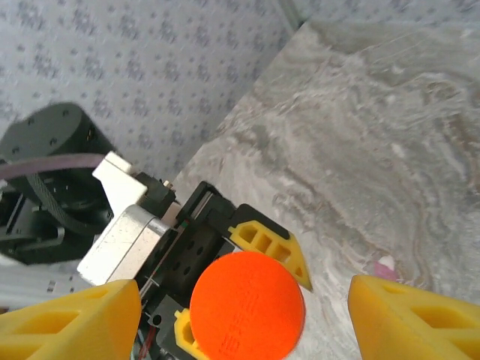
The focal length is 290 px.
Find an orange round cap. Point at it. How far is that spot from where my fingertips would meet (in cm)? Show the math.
Where the fingertips would meet: pixel (244, 291), depth ≈ 9.3 cm
Orange round cap: pixel (247, 307), depth ≈ 12.3 cm
Ahead = object depth - fingertip depth = 12.3 - 9.3 = 3.0 cm
Right of the fingertips ≈ 0.2 cm
Down from the fingertips ≈ 1.8 cm
Straight-line distance = sqrt(ahead^2 + right^2 + down^2) = sqrt(3.0^2 + 0.2^2 + 1.8^2) = 3.5 cm
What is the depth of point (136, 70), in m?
0.672
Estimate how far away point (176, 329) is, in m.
0.174
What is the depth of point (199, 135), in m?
0.833
